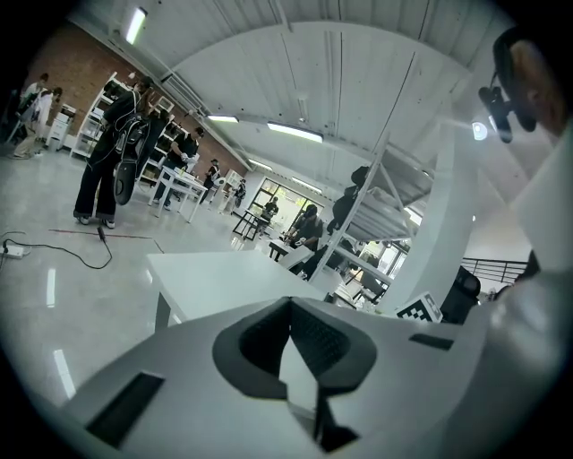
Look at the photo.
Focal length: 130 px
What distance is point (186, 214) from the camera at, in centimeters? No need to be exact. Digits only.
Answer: 269
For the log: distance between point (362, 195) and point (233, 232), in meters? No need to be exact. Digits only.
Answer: 3.37
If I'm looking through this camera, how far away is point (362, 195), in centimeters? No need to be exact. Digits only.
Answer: 79
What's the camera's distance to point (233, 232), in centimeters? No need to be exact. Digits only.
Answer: 353
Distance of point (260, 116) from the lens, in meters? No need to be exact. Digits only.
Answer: 2.65
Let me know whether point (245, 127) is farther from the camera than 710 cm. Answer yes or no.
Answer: no
